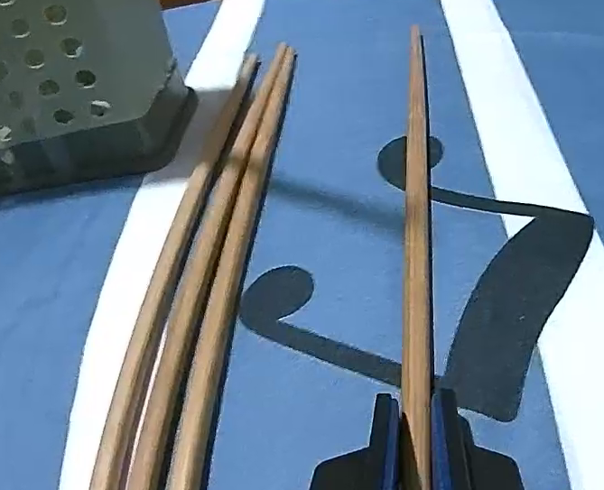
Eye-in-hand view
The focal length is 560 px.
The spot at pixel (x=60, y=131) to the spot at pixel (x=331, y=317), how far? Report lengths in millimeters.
142 mm
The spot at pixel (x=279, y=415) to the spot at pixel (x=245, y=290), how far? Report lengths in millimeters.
44 mm
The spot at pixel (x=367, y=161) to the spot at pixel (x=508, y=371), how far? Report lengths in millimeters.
95 mm
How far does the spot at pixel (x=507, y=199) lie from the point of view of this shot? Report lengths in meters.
About 0.171 m.
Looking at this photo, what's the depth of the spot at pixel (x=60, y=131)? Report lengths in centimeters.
It's roughly 21.4 cm from the lens.
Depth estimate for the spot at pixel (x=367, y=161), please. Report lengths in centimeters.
It's roughly 19.7 cm from the lens.
